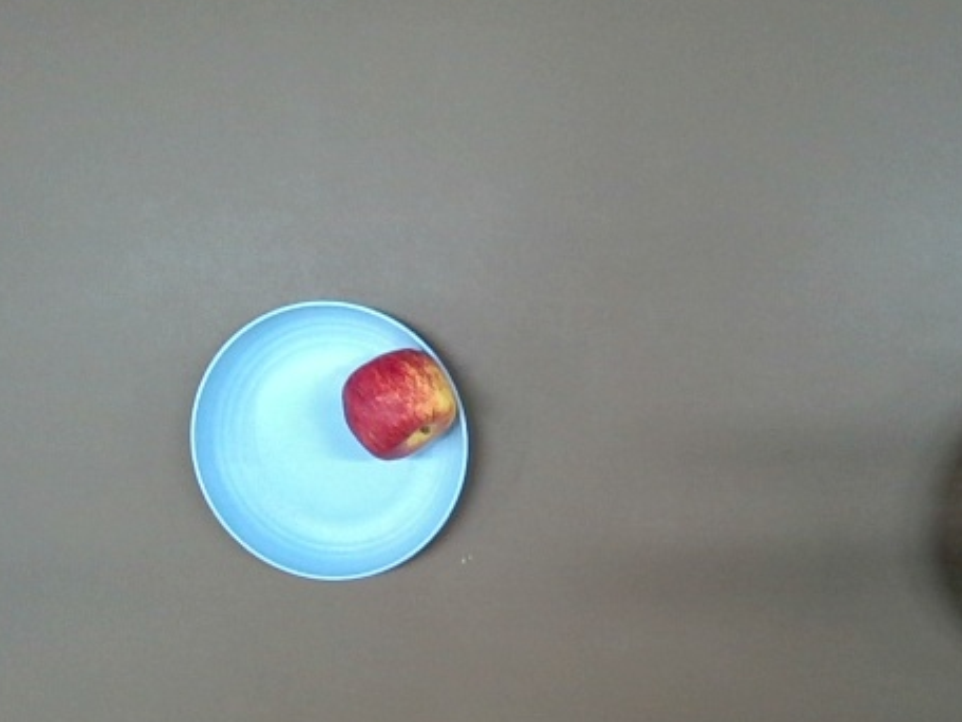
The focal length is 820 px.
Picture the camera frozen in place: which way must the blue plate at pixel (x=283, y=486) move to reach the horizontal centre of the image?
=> Right
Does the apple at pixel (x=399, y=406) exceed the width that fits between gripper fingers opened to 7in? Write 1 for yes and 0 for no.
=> 0
